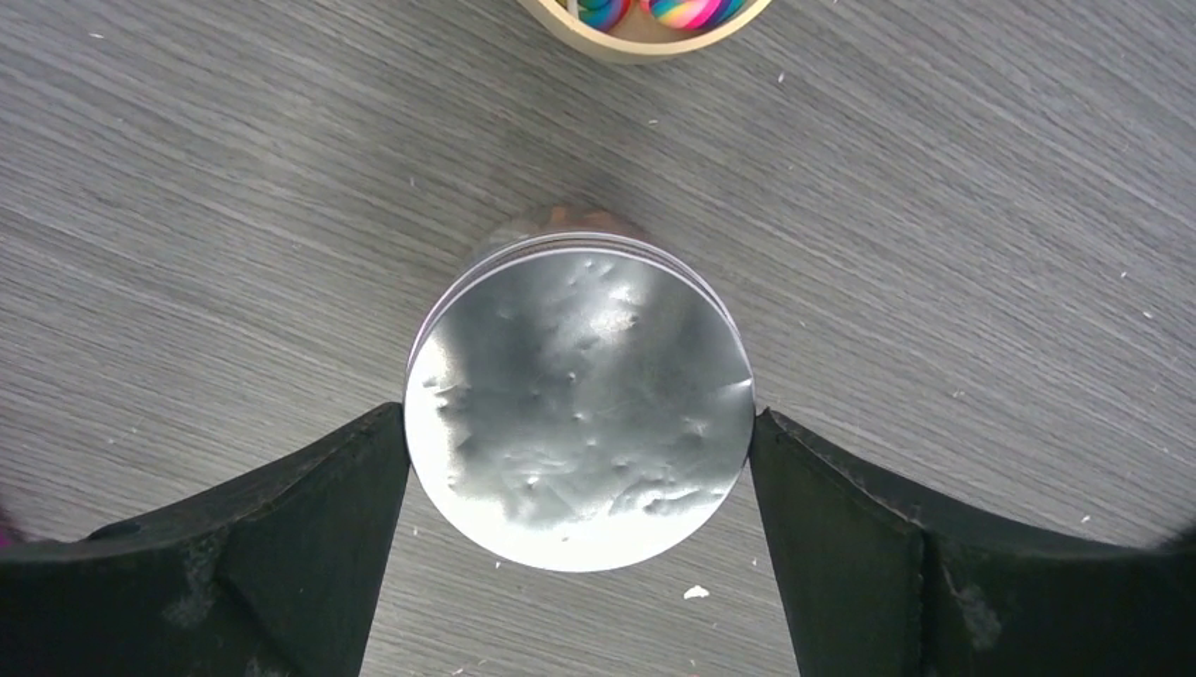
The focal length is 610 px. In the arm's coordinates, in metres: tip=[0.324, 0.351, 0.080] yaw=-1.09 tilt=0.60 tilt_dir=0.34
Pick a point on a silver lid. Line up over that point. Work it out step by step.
Silver lid: pixel (578, 402)
Where the gripper would land: (578, 420)
Offset right in the image: about -0.001 m
Offset up in the image: about 0.009 m
Image right, in the arm's axes = (cos(yaw), sin(yaw)) = (cos(-1.09), sin(-1.09)) = (0.462, -0.887)
Image up, in the arm's axes = (-sin(yaw), cos(yaw)) = (0.887, 0.462)
Move = offset right * image right + offset up * image up = -0.001 * (0.462, -0.887) + 0.009 * (0.887, 0.462) = (0.008, 0.005) m
Target = tip + move = (0.324, 0.351) + (0.008, 0.005) = (0.332, 0.356) m
Distance to move = sqrt(0.008^2 + 0.005^2) = 0.009 m
Lined up before the move (within 0.02 m)? 0.009 < 0.02, so yes
